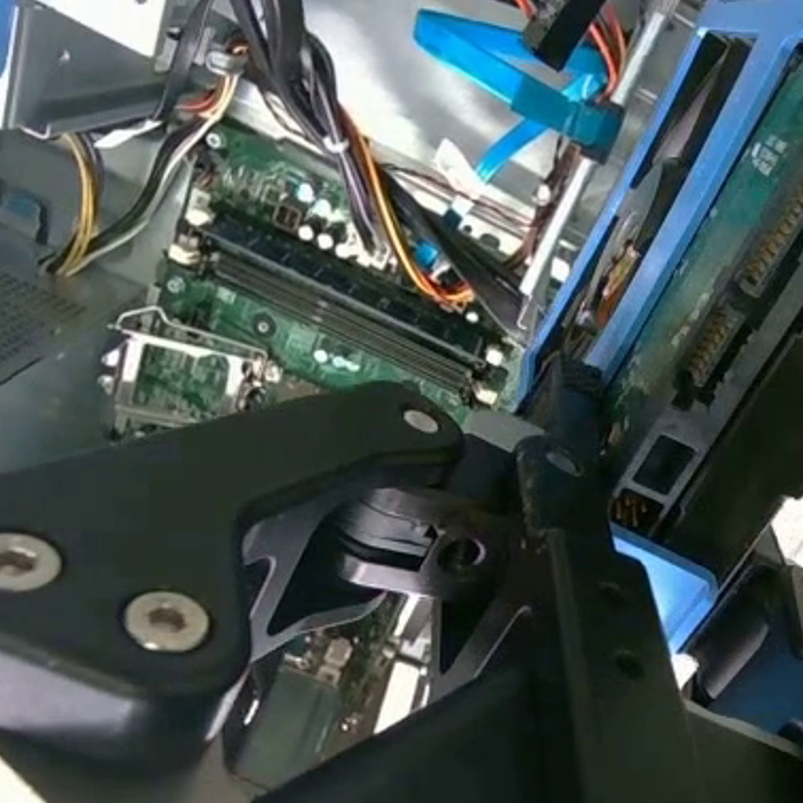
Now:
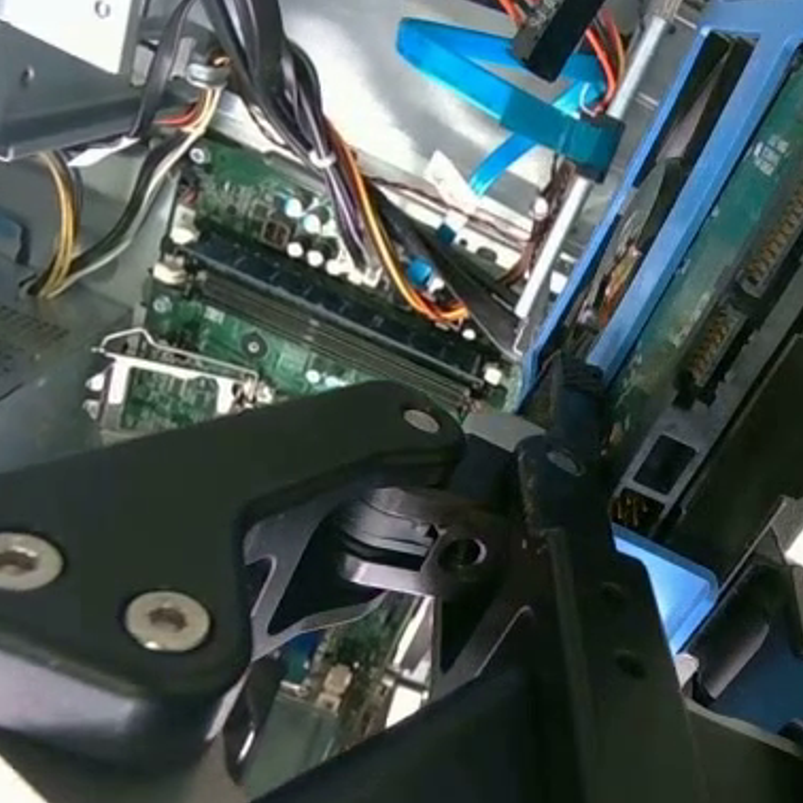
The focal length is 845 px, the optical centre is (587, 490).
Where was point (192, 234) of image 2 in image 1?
[207, 216]
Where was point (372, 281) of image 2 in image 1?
[380, 264]
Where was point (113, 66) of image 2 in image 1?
[149, 49]
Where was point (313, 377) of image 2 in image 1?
[320, 356]
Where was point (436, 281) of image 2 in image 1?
[442, 264]
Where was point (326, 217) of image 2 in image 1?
[336, 202]
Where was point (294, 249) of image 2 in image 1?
[305, 232]
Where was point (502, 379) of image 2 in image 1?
[503, 361]
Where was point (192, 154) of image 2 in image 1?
[208, 139]
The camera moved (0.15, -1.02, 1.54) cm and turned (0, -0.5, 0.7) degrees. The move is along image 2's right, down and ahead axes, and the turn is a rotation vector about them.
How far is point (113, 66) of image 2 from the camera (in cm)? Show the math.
Match in image 1: (149, 49)
Lens distortion: small
With the camera's turn undone = (149, 49) rotated by (0, 0.5, -0.7) degrees = (153, 56)
Shift in x = 153 − 113 = 40 px
Pixels from centre = 153 − 587 = -434 px
Depth = (focal length × move right − pixels from centre × move ahead) ÷ shift = (845 × 0.15 − (-434) × 1.54) ÷ 40 = (126.75 − (-668.36)) ÷ 40 = 795.11 ÷ 40 = 19.9 cm
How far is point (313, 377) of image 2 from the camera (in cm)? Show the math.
Match in image 1: (320, 356)
Lens distortion: small
With the camera's turn undone = (320, 356) rotated by (0, 0.5, -0.7) degrees = (326, 360)
Shift in y = 360 − 377 = -17 px
Pixels from centre = 360 − 490 = -130 px
Depth = (focal length × move down − pixels from centre × move ahead) ÷ shift = (845 × (-1.02) − (-130) × 1.54) ÷ (-17) = (-861.9 − (-200.2)) ÷ (-17) = -661.7 ÷ (-17) = 38.9 cm
